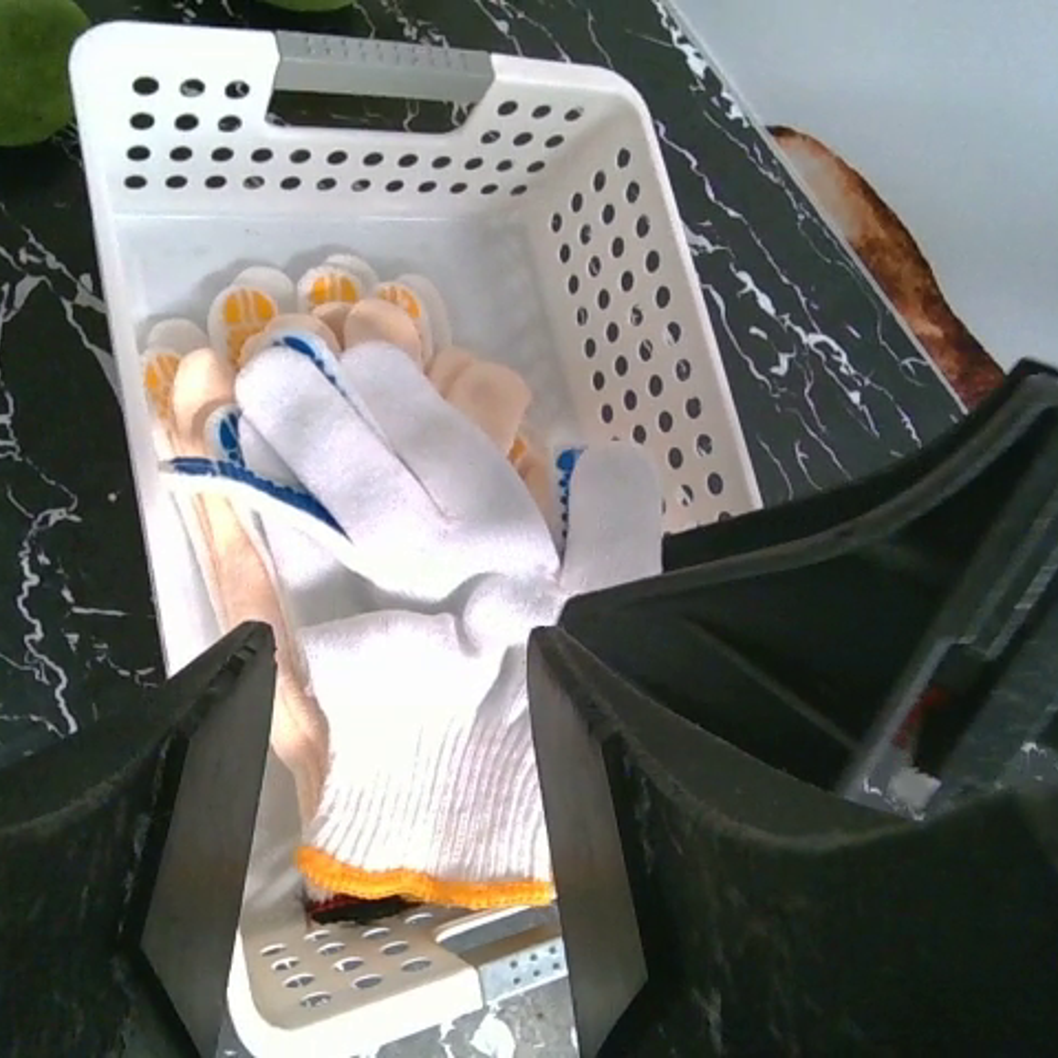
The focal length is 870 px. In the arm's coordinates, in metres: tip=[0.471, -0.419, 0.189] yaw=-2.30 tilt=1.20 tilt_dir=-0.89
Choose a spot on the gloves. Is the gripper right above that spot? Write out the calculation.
Gloves: at (400, 497)
Spot straight below the gripper: (212, 719)
Offset right in the picture ≈ 0.044 m
Offset up in the picture ≈ 0.069 m
Picture right, in the arm's axes = (cos(yaw), sin(yaw)) = (cos(-2.30), sin(-2.30)) = (-0.666, -0.746)
Picture up, in the arm's axes = (-sin(yaw), cos(yaw)) = (0.746, -0.666)
Move = offset right × picture right + offset up × picture up = 0.044 × (-0.666, -0.746) + 0.069 × (0.746, -0.666) = (0.022, -0.079) m
Target = tip + move = (0.471, -0.419) + (0.022, -0.079) = (0.493, -0.498) m
Distance to move = √(0.022² + (-0.079)²) = 0.082 m
Lined up (within 0.02 m)? 0.082 ≥ 0.02, so no
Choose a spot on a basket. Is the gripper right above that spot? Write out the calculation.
Basket: at (653, 243)
Spot straight below the gripper: (212, 719)
Offset right in the picture ≈ 0.139 m
Offset up in the picture ≈ 0.178 m
Picture right, in the arm's axes = (cos(yaw), sin(yaw)) = (cos(-2.30), sin(-2.30)) = (-0.666, -0.746)
Picture up, in the arm's axes = (-sin(yaw), cos(yaw)) = (0.746, -0.666)
Move = offset right × picture right + offset up × picture up = 0.139 × (-0.666, -0.746) + 0.178 × (0.746, -0.666) = (0.040, -0.222) m
Target = tip + move = (0.471, -0.419) + (0.040, -0.222) = (0.511, -0.641) m
Distance to move = √(0.040² + (-0.222)²) = 0.226 m
Lined up (within 0.02 m)? 0.226 ≥ 0.02, so no
